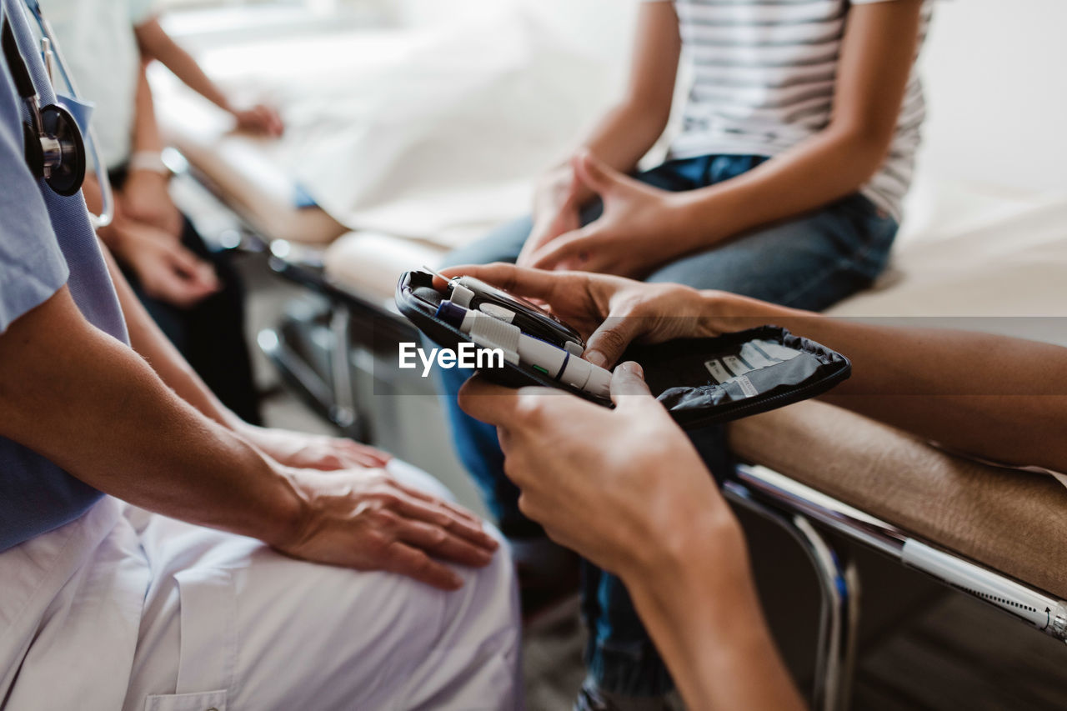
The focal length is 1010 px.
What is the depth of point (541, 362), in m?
0.474
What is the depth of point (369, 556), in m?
0.639
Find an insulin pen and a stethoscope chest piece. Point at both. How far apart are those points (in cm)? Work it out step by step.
Insulin pen: at (537, 352), depth ≈ 47.5 cm
Stethoscope chest piece: at (57, 151), depth ≈ 50.4 cm
Offset in the image plane ≈ 26.0 cm
Depth offset = 50.4 − 47.5 = 2.9 cm
Total distance = √(offset in the image plane² + depth offset²) = √(26.0² + 2.9²) = 26.2 cm
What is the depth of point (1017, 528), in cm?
60.2
